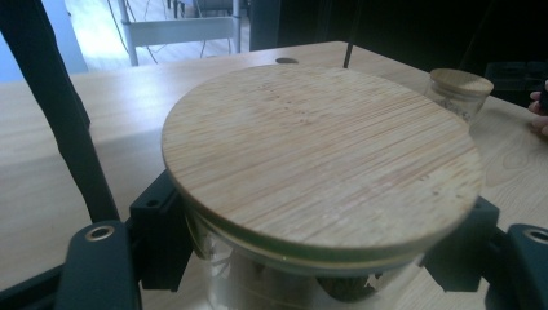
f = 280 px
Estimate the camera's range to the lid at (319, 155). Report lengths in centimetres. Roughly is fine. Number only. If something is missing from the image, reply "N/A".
7
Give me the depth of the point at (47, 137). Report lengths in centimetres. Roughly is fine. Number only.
31
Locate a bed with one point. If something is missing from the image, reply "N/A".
N/A
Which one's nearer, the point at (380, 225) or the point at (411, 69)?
point at (380, 225)
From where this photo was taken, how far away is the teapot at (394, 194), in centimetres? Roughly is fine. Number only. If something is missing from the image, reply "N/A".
N/A
